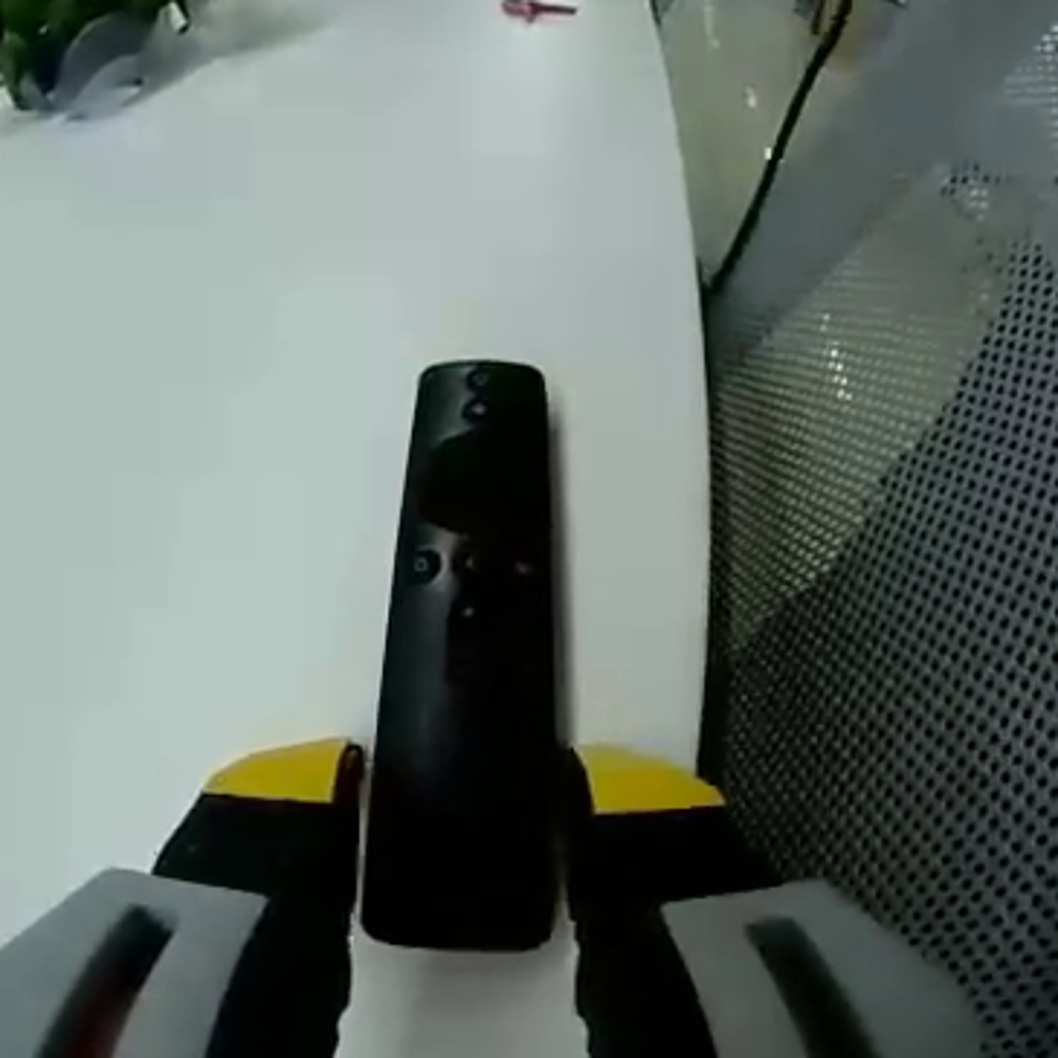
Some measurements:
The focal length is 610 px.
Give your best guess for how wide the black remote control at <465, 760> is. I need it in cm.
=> 3.4
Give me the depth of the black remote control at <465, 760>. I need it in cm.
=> 10.2
